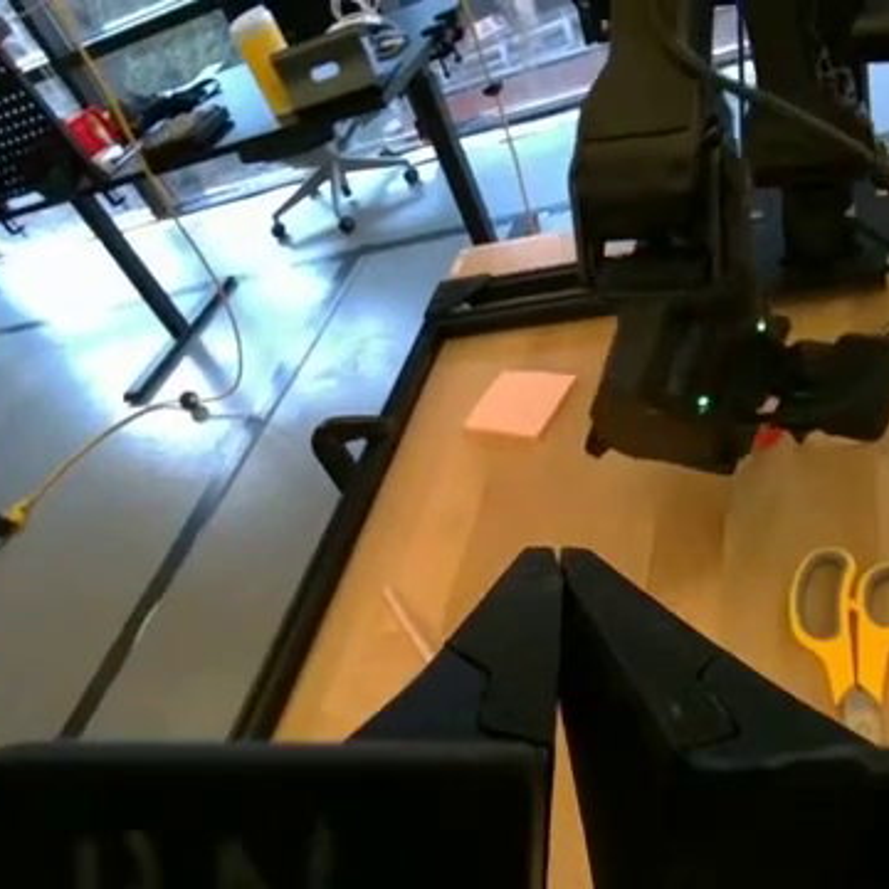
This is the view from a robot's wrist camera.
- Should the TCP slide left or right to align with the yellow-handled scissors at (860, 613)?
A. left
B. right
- B. right
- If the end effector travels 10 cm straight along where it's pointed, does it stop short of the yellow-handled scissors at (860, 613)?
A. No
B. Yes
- B. Yes
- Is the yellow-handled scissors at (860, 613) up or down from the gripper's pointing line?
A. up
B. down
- B. down
